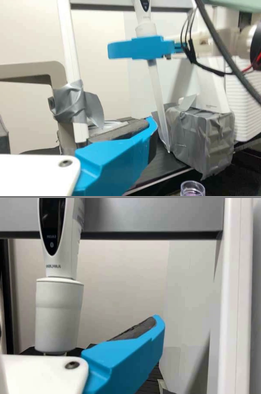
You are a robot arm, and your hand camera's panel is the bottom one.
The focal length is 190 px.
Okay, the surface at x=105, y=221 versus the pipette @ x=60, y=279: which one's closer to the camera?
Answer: The pipette @ x=60, y=279.
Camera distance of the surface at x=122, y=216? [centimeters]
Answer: 17.8 cm.
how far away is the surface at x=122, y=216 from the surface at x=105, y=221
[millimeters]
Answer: 17 mm.
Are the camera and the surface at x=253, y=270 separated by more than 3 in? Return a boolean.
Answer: True
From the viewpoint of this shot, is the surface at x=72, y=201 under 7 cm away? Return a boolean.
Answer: False
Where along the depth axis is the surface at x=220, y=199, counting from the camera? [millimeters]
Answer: 159 mm.
